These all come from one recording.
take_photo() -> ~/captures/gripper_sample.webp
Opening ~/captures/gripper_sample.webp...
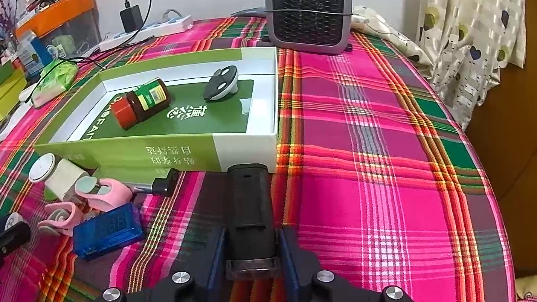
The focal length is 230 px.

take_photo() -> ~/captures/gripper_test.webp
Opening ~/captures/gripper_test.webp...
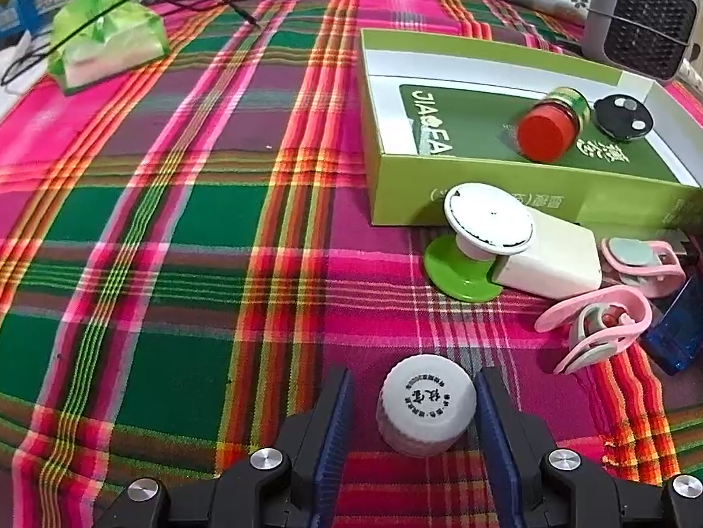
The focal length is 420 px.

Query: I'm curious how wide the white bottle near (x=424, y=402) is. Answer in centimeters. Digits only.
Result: 2.7
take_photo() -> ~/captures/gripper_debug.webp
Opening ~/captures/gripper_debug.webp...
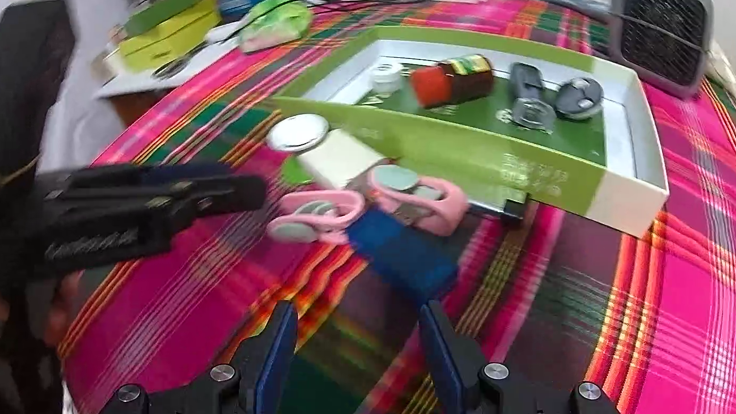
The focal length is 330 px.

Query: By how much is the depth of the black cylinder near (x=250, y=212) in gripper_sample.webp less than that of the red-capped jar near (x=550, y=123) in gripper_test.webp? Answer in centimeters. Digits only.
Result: 7.9
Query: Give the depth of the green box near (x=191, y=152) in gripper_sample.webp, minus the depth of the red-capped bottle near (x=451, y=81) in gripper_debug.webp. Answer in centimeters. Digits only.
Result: -5.2
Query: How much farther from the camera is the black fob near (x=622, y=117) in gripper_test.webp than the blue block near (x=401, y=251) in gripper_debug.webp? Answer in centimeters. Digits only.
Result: 11.6
